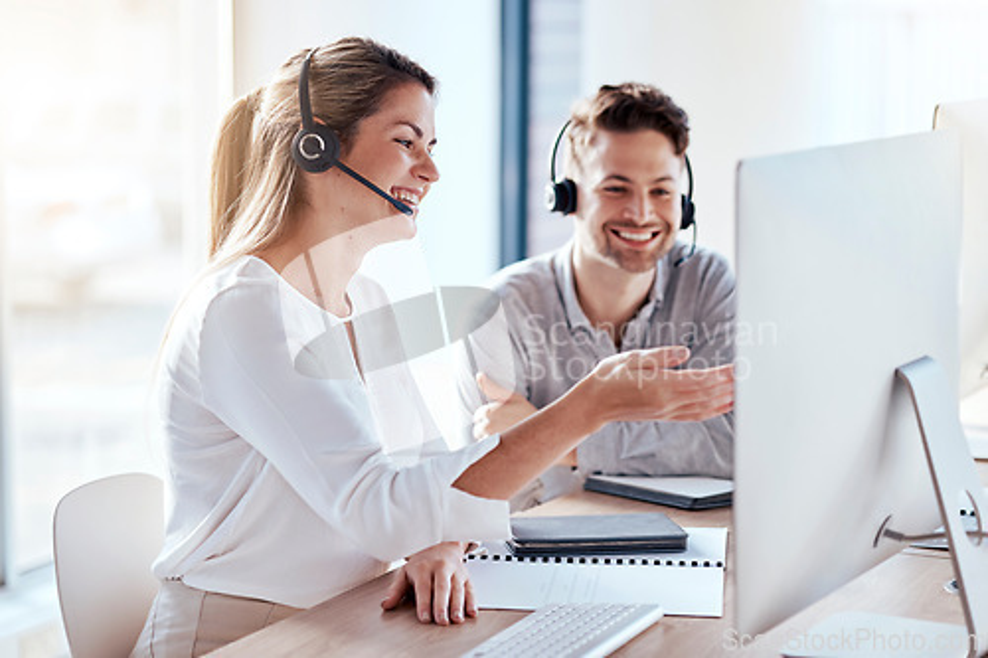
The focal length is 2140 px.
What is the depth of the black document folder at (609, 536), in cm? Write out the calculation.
Edge pixels: (512, 535), (686, 532)
True size ≈ 18.6 cm
Size in the image = √((686 - 512)² + (535 - 532)²) = 174 px
Depth = focal length × true size / size in the image = 2140 × 18.6 / 174 = 228.8 cm
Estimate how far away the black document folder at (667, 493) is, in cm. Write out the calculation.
Edge pixels: (584, 489), (733, 490)
True size ≈ 17.6 cm
Size in the image = √((733 - 584)² + (490 - 489)²) = 149 px
Depth = focal length × true size / size in the image = 2140 × 17.6 / 149 = 252.8 cm
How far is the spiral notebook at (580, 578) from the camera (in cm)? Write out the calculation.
Edge pixels: (469, 572), (725, 572)
True size ≈ 26.5 cm
Size in the image = 725 - 469 = 256 px
Depth = focal length × true size / size in the image = 2140 × 26.5 / 256 = 221.5 cm
